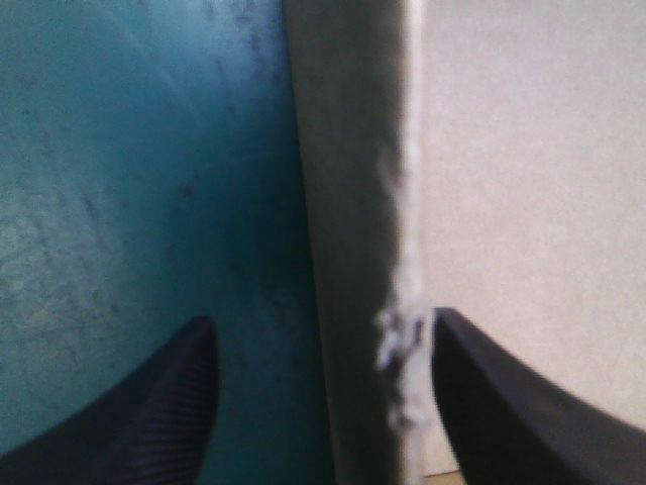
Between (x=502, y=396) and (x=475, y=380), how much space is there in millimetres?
11

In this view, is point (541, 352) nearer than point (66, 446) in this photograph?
No

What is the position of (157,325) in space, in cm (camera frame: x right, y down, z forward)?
(-5.0, 3.4, 15.5)

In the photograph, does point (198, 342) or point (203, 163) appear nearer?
point (198, 342)

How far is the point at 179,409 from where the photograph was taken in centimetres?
9.0

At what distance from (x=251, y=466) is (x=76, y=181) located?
4.33 inches

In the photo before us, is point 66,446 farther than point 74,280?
No

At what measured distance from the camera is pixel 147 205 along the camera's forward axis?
144 millimetres

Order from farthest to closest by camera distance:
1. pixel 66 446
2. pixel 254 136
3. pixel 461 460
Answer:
pixel 254 136
pixel 461 460
pixel 66 446

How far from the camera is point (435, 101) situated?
0.467 ft

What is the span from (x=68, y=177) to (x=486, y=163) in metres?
0.120

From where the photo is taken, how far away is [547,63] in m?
0.143

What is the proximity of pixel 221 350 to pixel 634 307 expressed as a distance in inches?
5.44

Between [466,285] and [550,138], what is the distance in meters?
0.051

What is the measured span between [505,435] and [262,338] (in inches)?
3.73

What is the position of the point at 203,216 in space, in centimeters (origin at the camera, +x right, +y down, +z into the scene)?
(-3.4, 0.0, 14.7)

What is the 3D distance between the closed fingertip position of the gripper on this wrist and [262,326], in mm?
43

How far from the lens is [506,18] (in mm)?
138

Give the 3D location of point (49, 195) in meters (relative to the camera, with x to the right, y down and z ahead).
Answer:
(-0.076, -0.006, 0.143)

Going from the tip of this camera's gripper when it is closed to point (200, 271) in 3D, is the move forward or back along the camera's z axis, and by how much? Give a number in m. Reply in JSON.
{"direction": "forward", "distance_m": 0.031}

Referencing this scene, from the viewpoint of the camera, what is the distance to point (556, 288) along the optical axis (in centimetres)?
16.5

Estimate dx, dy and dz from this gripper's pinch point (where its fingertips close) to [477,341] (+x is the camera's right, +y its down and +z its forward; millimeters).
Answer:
(29, -7, -22)

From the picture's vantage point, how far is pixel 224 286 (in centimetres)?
15.3

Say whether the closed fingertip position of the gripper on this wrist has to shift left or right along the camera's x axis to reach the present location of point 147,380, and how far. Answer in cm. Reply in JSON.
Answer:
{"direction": "left", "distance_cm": 3.1}

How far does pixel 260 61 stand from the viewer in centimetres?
13.6

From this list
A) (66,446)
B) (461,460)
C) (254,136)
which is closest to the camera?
(66,446)

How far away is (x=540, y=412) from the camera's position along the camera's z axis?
0.243 feet
